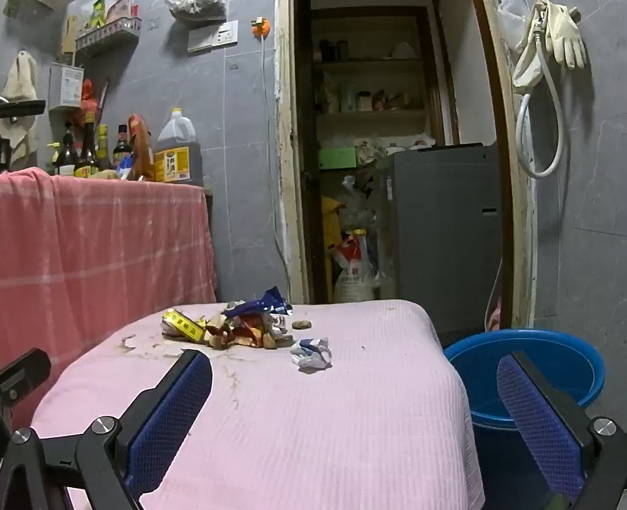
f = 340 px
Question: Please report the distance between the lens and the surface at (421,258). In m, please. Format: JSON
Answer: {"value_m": 1.303}

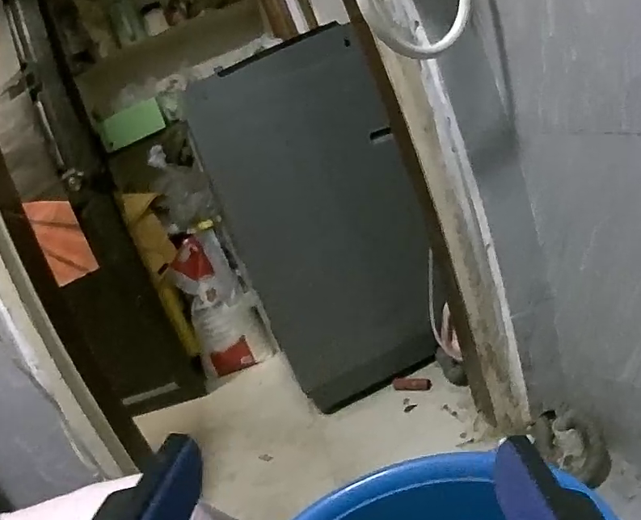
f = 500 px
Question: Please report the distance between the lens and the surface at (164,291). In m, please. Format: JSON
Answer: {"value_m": 1.625}

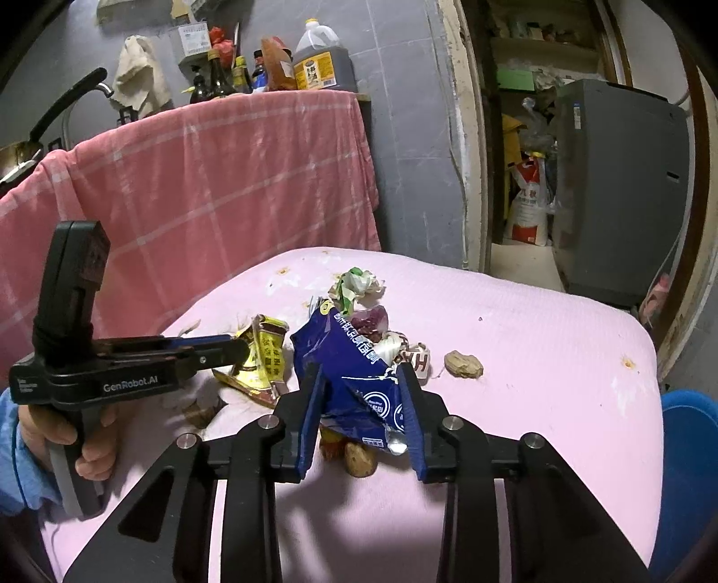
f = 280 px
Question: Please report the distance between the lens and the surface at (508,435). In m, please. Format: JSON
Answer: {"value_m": 0.116}

